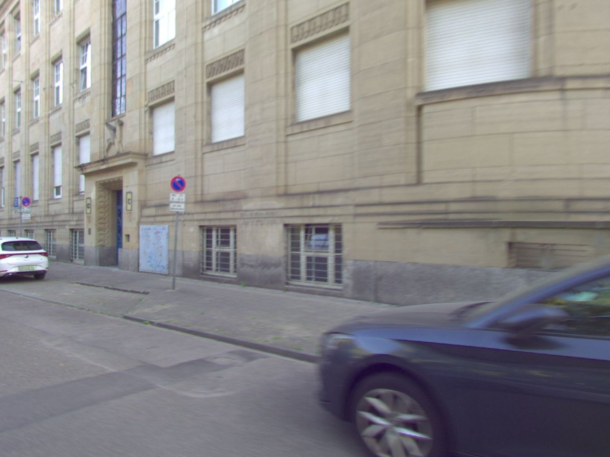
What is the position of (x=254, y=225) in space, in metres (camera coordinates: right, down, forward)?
(-1.28, -0.06, 11.05)

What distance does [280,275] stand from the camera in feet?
34.3

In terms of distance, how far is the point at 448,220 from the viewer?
8120 mm

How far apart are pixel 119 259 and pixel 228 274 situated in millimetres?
6005

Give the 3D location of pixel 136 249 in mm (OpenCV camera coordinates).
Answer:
(-5842, 700, 14753)

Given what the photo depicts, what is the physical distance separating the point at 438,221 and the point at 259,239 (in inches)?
176

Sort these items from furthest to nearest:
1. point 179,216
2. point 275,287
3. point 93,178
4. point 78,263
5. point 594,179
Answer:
point 78,263, point 93,178, point 179,216, point 275,287, point 594,179

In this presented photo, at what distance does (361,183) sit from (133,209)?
9167 mm

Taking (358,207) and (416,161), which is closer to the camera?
(416,161)

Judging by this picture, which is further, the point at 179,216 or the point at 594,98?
the point at 179,216

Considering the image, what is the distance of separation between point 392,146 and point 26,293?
9.86 metres

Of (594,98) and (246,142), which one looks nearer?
(594,98)

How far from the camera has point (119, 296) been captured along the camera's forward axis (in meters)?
10.6

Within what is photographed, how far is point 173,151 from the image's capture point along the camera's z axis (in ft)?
46.7

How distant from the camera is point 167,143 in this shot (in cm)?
1454

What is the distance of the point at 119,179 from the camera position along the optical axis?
51.9 feet

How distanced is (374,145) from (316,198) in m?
1.75

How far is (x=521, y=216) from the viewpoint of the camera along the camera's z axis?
304 inches

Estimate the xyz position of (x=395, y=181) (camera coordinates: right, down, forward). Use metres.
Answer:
(1.72, -0.88, 8.70)

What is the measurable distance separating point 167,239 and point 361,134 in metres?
7.41

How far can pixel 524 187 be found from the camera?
25.6ft

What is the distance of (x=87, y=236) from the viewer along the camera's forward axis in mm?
17382

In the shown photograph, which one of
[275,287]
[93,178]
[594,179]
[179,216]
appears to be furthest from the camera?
[93,178]
